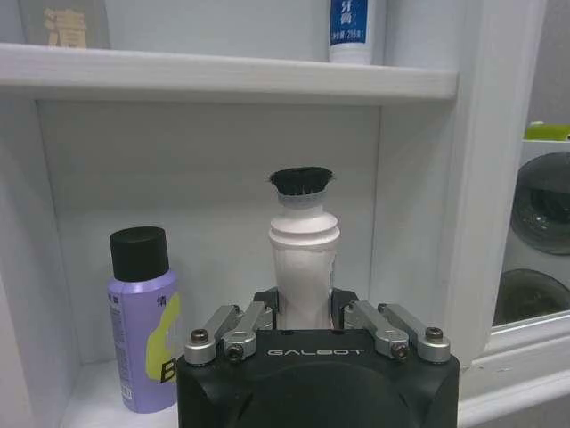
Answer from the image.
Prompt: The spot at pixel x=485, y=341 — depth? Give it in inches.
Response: 10.3 in

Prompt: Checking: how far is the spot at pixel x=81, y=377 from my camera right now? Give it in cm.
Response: 26.4 cm

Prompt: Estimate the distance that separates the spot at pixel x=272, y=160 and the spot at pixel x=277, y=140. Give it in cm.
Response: 1.6 cm

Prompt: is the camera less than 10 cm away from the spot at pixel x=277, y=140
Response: No

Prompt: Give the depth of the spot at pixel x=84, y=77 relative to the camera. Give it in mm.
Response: 158 mm

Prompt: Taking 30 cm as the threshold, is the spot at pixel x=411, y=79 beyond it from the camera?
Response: No

